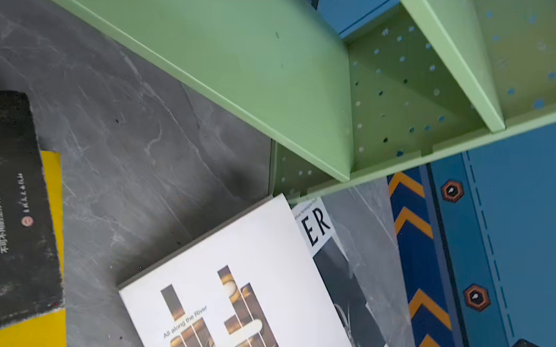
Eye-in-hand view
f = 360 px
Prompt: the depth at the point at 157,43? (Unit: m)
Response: 0.250 meters, roughly.

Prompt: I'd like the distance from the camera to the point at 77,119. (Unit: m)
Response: 0.321 meters.

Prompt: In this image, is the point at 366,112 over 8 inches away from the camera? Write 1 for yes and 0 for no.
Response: 1

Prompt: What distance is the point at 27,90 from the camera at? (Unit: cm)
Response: Roughly 29.8 centimeters.

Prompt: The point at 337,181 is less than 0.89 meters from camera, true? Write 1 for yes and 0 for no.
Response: 1

